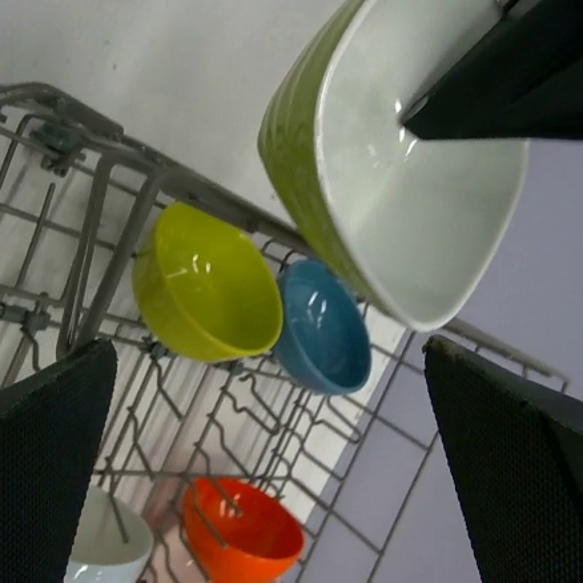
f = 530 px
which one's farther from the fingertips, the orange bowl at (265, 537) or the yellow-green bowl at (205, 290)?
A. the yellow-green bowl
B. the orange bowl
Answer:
B
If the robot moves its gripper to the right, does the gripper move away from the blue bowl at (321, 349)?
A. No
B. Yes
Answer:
A
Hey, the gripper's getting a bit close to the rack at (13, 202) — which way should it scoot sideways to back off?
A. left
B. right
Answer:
B
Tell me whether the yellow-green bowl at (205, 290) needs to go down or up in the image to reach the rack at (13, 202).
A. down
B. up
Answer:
B
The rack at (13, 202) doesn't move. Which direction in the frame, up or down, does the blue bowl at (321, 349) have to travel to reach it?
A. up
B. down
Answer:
A
